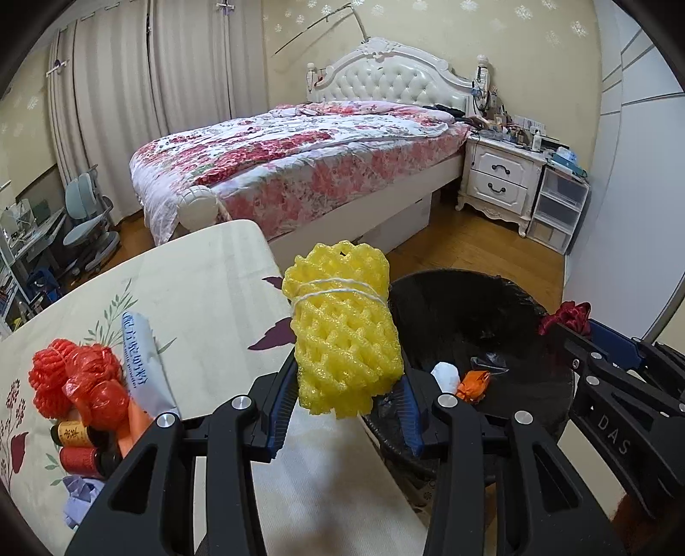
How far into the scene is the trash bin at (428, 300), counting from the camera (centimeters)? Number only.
34
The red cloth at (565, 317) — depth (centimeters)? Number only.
13
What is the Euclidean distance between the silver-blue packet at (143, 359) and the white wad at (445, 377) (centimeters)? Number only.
33
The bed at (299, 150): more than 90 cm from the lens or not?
No.
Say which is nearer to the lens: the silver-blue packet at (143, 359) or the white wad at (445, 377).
silver-blue packet
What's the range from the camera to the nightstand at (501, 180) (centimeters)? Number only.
134
